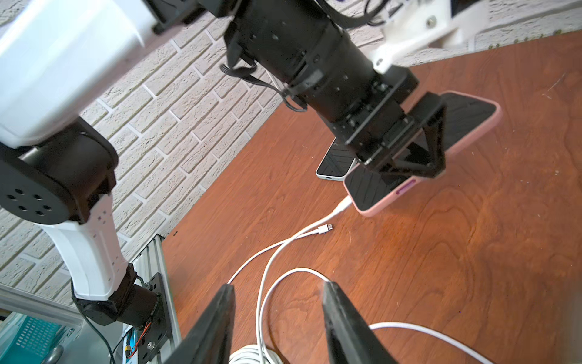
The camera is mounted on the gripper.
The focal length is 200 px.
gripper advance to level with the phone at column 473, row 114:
143 mm
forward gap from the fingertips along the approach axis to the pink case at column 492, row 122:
128 mm
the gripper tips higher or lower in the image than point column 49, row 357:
higher
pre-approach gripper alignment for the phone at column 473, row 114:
right: 188 mm and up: 51 mm
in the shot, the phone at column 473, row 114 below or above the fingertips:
above
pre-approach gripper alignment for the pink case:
right: 192 mm and up: 48 mm
